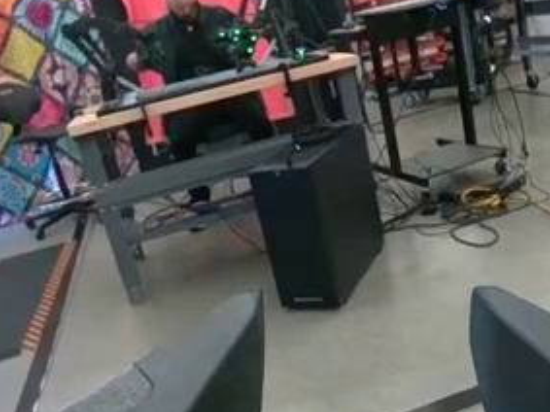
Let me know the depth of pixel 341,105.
280.9 cm.
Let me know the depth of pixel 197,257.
304.3 cm.
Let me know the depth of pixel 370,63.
336.1 cm.
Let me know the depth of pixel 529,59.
496.7 cm.
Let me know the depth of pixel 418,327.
204.7 cm.
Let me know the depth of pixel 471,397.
165.3 cm.
